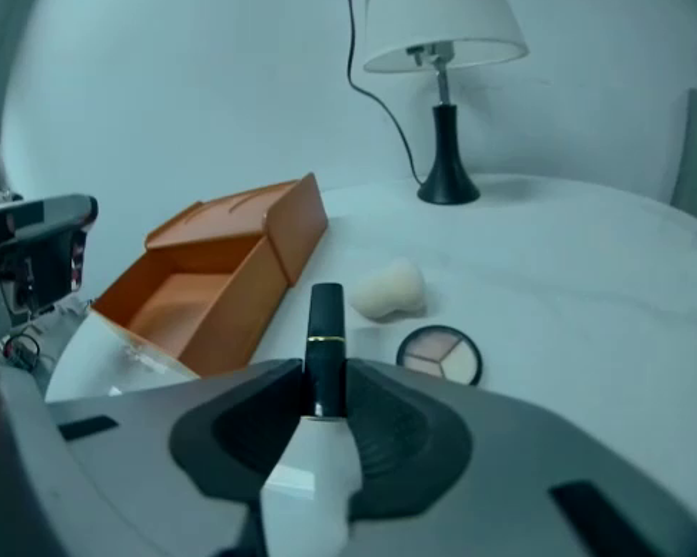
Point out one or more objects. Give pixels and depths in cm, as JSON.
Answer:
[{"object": "black lipstick", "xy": [325, 341], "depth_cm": 11.5}]

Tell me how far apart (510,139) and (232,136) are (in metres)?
0.599

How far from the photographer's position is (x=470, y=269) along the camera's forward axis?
0.189m

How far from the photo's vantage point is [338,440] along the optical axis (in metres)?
0.110

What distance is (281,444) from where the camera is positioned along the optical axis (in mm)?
85

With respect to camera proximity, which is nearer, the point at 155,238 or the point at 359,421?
the point at 359,421

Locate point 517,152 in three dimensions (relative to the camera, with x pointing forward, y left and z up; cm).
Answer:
(34.6, -35.8, 24.7)

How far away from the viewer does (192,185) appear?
0.468 m

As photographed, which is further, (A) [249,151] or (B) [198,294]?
(A) [249,151]

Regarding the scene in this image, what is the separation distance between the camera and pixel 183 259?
248 mm

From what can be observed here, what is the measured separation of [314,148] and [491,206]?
346mm

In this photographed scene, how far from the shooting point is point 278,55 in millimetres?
270

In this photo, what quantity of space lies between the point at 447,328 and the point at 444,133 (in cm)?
27.3

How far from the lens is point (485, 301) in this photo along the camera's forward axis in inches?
6.30

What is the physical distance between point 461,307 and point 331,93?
16.45 inches

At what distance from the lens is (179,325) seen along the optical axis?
0.198 m

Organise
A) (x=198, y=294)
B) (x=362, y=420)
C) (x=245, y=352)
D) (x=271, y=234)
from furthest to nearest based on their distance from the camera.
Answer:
(x=198, y=294), (x=271, y=234), (x=245, y=352), (x=362, y=420)

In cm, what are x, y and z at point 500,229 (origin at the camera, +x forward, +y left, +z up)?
(22.5, -17.8, 5.2)
